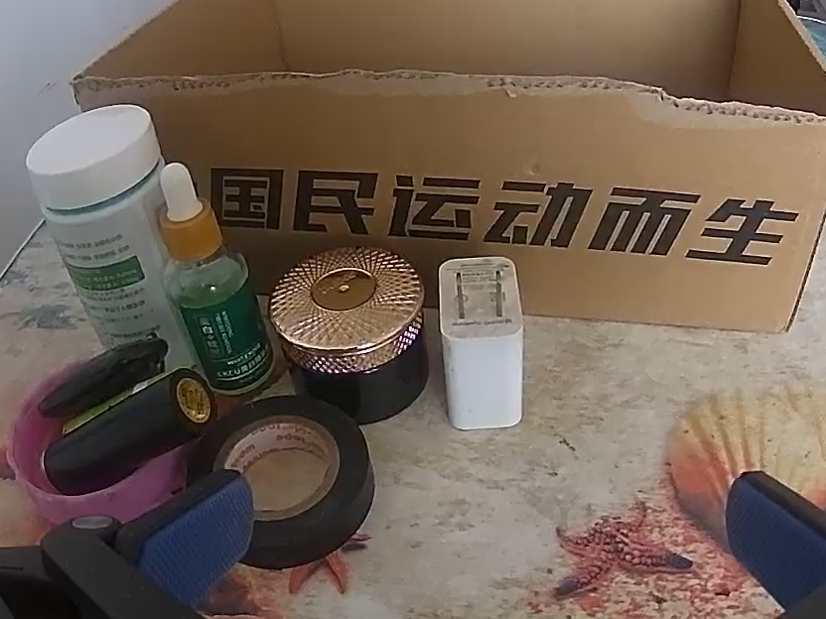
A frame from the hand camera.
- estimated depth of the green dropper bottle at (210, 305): 10 inches
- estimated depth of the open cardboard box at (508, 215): 11 inches
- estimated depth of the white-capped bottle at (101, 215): 9 inches
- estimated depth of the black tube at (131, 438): 9 inches
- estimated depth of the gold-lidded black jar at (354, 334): 10 inches
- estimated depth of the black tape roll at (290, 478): 10 inches
